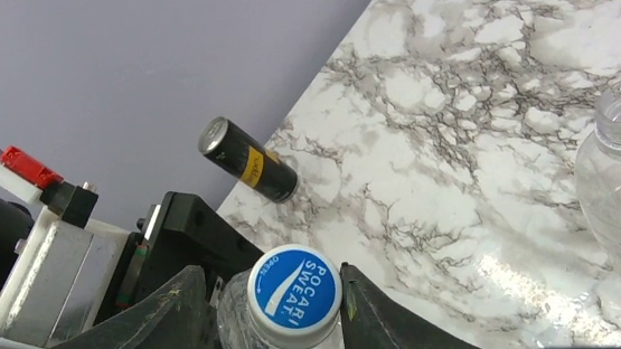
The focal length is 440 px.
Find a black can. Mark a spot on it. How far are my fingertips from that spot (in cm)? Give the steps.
Where the fingertips would meet: pixel (270, 277), depth ≈ 14.9 cm
Black can: pixel (226, 144), depth ≈ 54.1 cm
Forward = object depth - fingertip depth = 54.1 - 14.9 = 39.2 cm
Right of the fingertips ≈ -7.0 cm
Down from the fingertips ≈ -11.1 cm
Total distance = sqrt(forward^2 + right^2 + down^2) = sqrt(39.2^2 + (-7.0)^2 + (-11.1)^2) = 41.3 cm
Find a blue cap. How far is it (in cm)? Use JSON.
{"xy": [293, 283], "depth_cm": 13.5}
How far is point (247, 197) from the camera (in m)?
0.71
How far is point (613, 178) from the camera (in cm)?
20.5
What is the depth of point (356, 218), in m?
0.53
